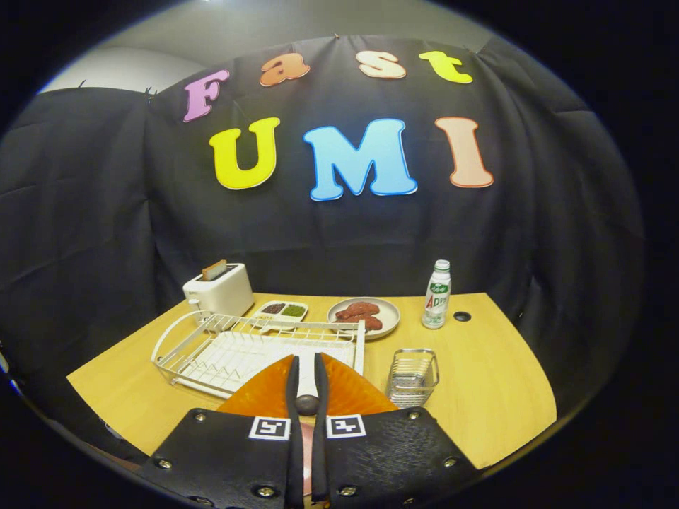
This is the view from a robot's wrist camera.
If you measured from the camera, how much farther would the white bottle located at column 436, row 295 be than the orange plate located at column 272, row 394 in cm? No need to be exact. ~44 centimetres
Is it more than 26 centimetres from the camera to the white toaster located at column 218, row 290? Yes or no? yes
Identify the one closer to the camera: the spot at pixel column 290, row 395 or the small two-part dish located at column 282, row 309. the spot at pixel column 290, row 395
If I'm looking through this camera, how far away is the spot at pixel column 134, row 211 in cm? No need to be exact. ~70 centimetres
